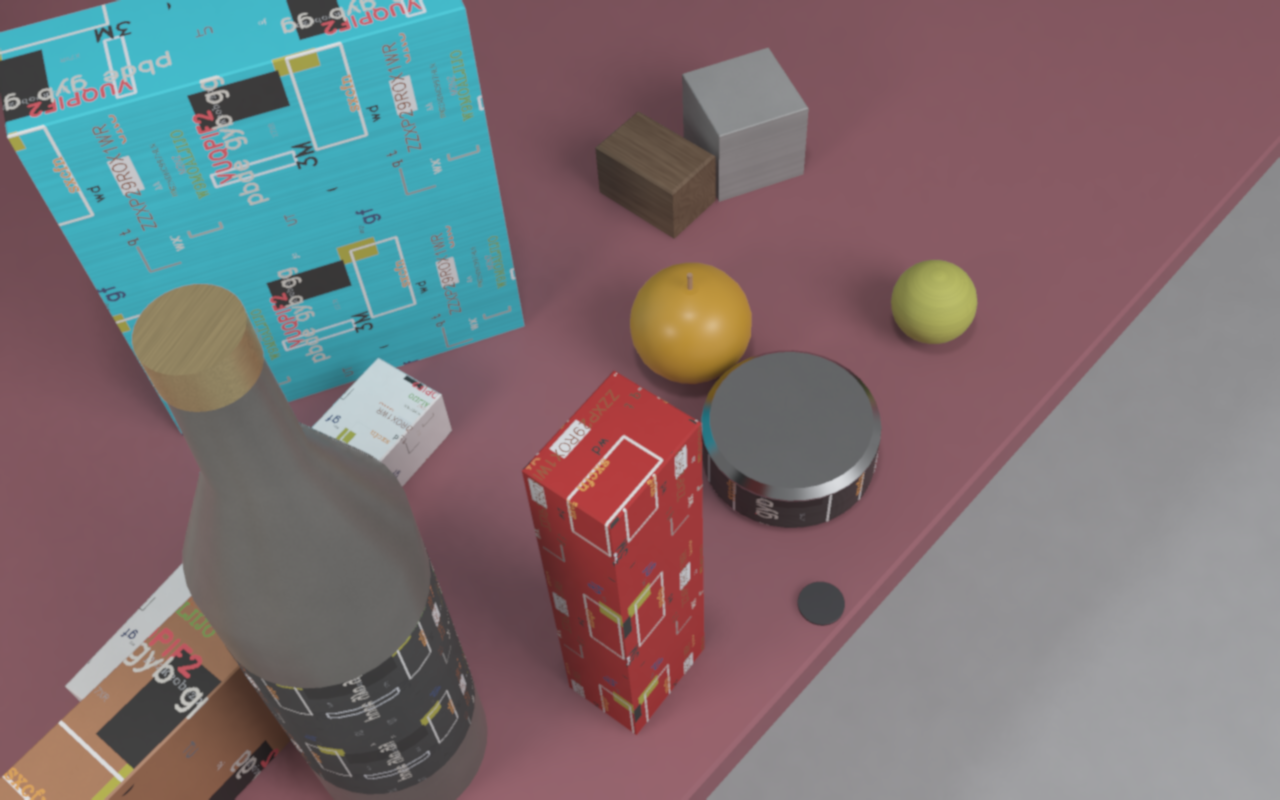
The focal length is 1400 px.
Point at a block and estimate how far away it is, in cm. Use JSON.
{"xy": [656, 174], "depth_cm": 74.5}
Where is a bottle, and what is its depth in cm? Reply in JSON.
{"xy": [311, 568], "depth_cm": 42.8}
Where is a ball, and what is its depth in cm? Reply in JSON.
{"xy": [934, 301], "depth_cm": 68.9}
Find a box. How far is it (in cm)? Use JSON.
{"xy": [623, 546], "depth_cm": 47.4}
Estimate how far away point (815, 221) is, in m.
0.77
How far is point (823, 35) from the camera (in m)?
0.85
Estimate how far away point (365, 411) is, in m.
0.67
